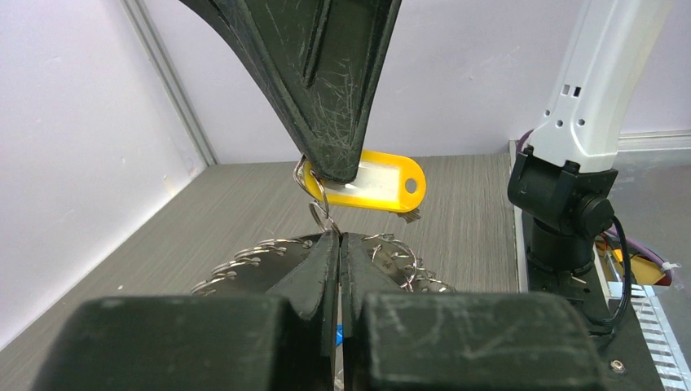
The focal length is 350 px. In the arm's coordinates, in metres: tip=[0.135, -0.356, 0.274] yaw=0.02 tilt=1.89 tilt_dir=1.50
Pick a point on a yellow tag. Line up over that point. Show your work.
Yellow tag: pixel (389, 173)
Going straight down, the gripper lands at: (339, 239)
Offset right in the image ≈ 0.026 m
Offset up in the image ≈ 0.000 m
Image right, in the arm's axes = (cos(yaw), sin(yaw)) = (cos(0.02), sin(0.02)) = (1.000, 0.020)
Image up, in the arm's axes = (-sin(yaw), cos(yaw)) = (-0.020, 1.000)
Move = offset right * image right + offset up * image up = 0.026 * (1.000, 0.020) + 0.000 * (-0.020, 1.000) = (0.026, 0.001) m
New position = tip + move = (0.135, -0.356) + (0.026, 0.001) = (0.161, -0.355) m
Distance to move = sqrt(0.026^2 + 0.001^2) = 0.026 m
Lined up already (within 0.02 m)? 0.026 >= 0.02, so no
